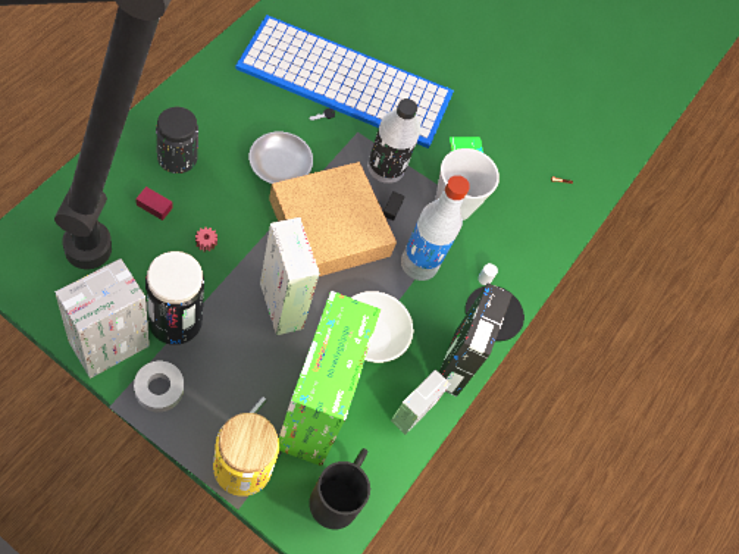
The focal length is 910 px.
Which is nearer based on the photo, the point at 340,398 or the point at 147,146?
the point at 340,398

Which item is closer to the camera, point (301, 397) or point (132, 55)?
point (132, 55)

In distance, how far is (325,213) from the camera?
1392mm

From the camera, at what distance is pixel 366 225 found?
54.95 inches

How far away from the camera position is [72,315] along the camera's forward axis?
1120mm

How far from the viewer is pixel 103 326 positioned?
1.147 meters

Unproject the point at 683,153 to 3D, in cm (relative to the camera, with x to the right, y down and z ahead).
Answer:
(89.5, -35.4, 267.1)

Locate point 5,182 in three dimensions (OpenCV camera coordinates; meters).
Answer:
(-0.919, -0.236, 2.238)

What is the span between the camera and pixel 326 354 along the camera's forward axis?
3.669ft

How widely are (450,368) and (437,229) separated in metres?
0.193

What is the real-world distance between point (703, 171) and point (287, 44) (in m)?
1.538

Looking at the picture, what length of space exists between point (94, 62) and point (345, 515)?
1731 millimetres

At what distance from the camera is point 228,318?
1.338 metres

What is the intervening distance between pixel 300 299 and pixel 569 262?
0.483 m

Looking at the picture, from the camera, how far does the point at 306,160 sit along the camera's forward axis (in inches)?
57.99

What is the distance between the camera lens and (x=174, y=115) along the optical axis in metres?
1.361

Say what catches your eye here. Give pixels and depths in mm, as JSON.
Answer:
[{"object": "keyboard", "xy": [340, 77], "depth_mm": 1557}, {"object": "box", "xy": [328, 378], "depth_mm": 1105}]
